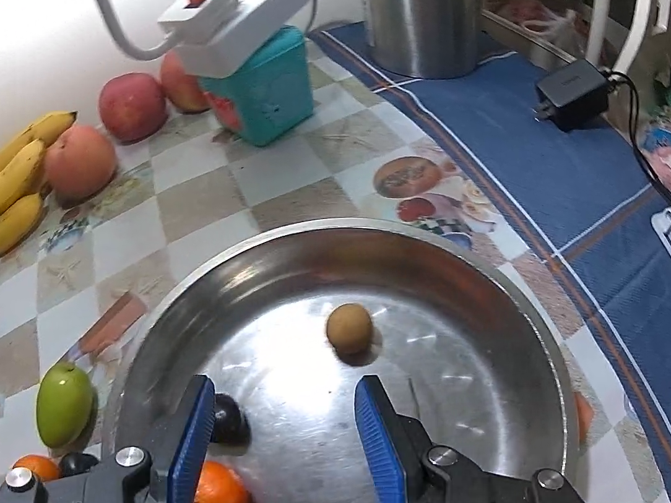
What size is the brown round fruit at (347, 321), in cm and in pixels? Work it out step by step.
Actual span ≈ 2.6 cm
Edges: (343, 304), (355, 353)
Span in the image = √((355 - 343)² + (353 - 304)²) = 50 px
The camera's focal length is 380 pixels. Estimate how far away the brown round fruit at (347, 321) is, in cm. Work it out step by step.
Distance from the camera = focal length × actual span / span in the image = 380 × 2.6 / 50 = 19.8 cm
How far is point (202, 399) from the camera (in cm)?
10.2
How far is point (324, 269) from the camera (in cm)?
22.1
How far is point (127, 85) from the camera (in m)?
0.326
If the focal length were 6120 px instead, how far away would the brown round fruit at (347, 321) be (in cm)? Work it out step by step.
Distance from the camera = focal length × actual span / span in the image = 6120 × 2.6 / 50 = 318.2 cm
